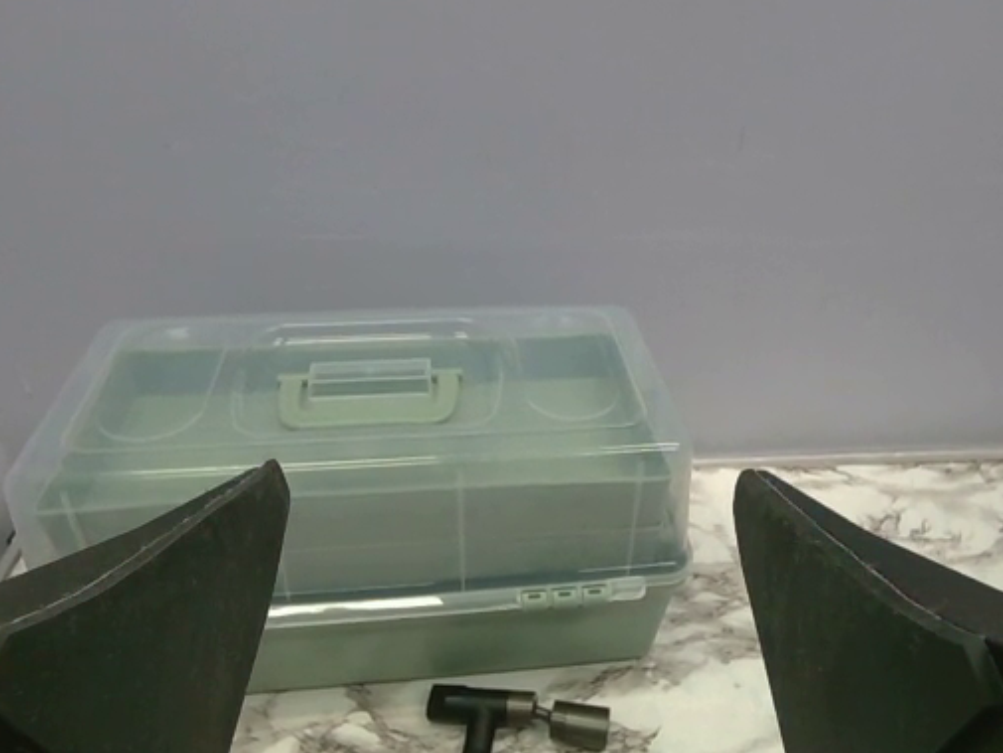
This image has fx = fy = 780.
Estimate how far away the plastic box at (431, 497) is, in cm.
45.6
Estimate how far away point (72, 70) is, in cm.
54.3
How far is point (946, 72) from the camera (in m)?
0.61
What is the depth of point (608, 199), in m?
0.64
